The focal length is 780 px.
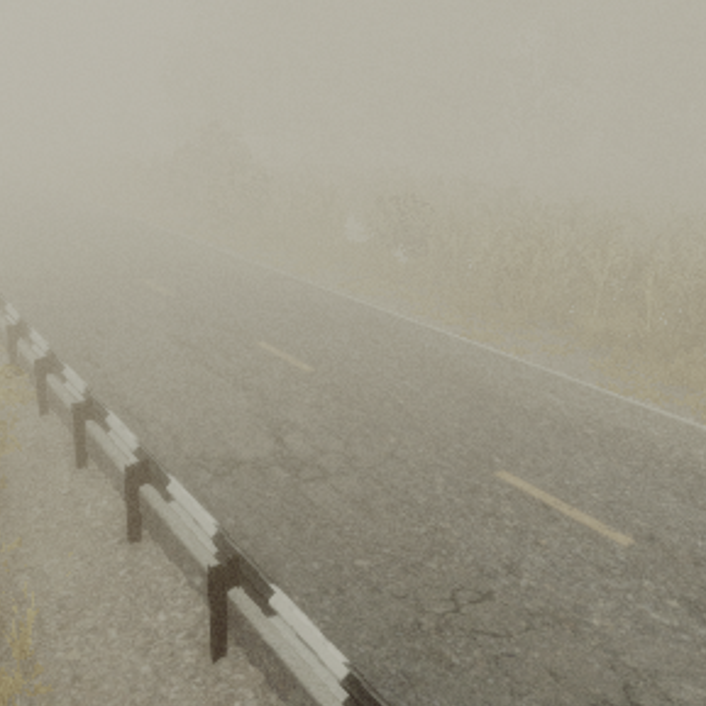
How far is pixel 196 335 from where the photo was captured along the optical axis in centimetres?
1431

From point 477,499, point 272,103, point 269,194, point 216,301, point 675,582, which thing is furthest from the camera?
point 272,103

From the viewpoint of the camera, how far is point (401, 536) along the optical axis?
8.18 meters

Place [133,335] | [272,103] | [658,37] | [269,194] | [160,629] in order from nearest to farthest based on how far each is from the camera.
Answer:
[160,629] < [133,335] < [269,194] < [658,37] < [272,103]

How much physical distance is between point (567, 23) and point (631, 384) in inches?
1238

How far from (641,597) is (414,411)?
441 centimetres

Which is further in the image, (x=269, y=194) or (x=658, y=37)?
(x=658, y=37)

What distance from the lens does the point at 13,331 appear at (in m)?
12.5

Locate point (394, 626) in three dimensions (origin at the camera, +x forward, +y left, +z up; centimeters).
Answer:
(690, -32, -230)

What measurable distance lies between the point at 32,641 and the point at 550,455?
630 cm

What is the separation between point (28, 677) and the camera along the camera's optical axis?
20.8 feet

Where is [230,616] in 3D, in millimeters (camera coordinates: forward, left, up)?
(7073, 1121, -2329)

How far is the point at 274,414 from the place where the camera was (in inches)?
433

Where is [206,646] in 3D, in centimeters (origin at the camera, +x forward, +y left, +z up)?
(680, 129, -249)

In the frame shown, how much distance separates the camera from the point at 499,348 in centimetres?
1496

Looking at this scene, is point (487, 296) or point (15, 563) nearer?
point (15, 563)

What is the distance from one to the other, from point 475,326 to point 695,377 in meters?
4.49

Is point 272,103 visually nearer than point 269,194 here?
No

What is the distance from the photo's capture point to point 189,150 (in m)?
30.4
